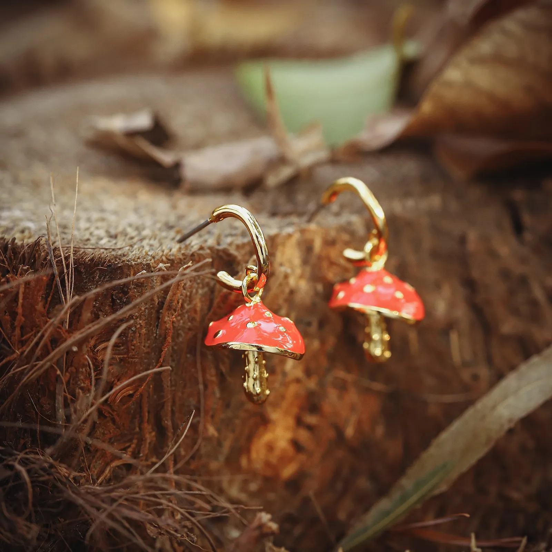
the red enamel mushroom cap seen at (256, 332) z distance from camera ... 9.8 centimeters
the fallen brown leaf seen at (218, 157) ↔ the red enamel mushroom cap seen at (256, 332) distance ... 4.3 centimeters
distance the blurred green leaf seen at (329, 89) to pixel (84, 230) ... 7.1 centimeters
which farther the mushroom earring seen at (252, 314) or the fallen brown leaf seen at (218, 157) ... The fallen brown leaf
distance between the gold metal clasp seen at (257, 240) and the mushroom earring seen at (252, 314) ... 1.0 centimeters
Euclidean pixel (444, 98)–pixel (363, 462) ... 6.6 centimeters
